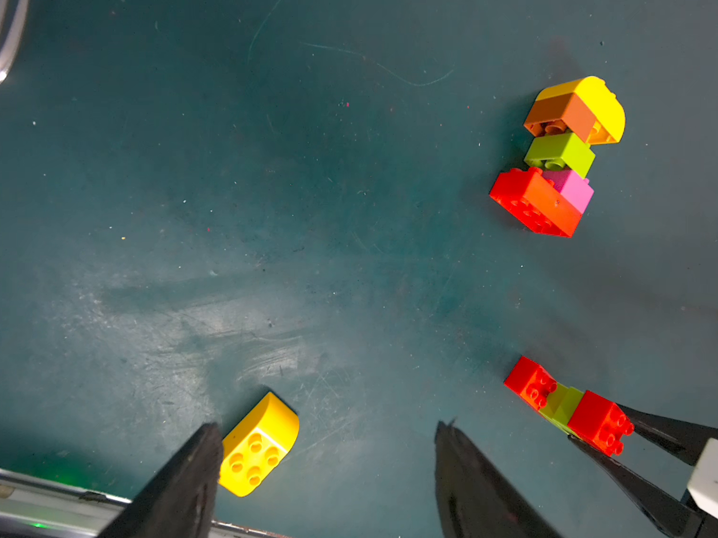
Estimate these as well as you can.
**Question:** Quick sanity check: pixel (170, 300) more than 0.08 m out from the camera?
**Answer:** Yes.

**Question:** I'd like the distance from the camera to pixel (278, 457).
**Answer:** ~0.207 m.

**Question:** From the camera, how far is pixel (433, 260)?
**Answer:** ~0.251 m.

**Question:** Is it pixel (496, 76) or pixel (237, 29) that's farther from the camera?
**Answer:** Pixel (496, 76).

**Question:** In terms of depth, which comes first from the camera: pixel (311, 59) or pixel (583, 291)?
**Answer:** Pixel (311, 59).

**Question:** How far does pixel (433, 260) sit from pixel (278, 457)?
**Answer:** ~0.170 m.

